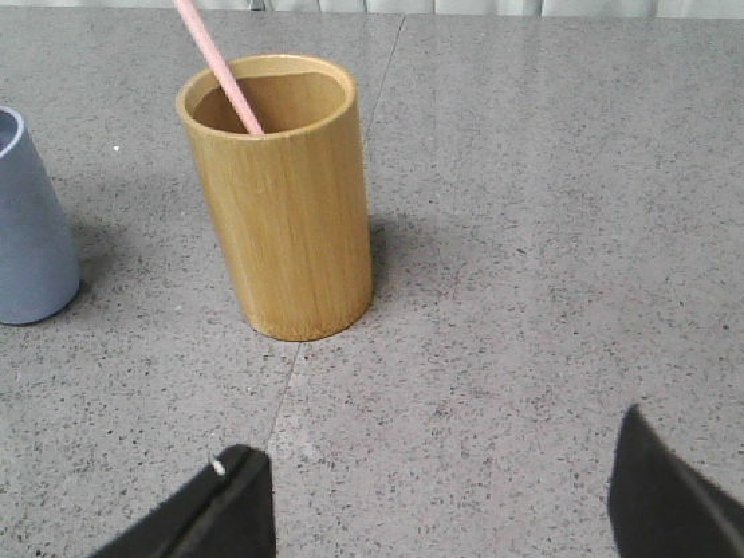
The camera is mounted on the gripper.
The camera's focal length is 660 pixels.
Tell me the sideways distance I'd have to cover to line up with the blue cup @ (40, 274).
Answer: 21.7 centimetres to the left or so.
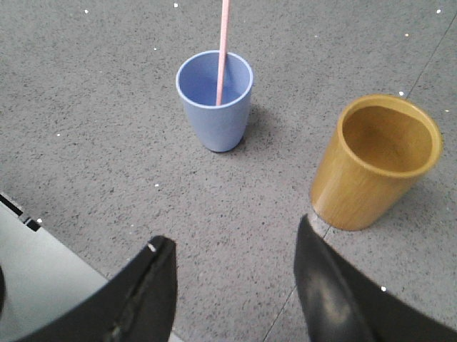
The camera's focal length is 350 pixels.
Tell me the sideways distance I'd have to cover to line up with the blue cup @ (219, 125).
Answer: 1.2 centimetres to the left or so.
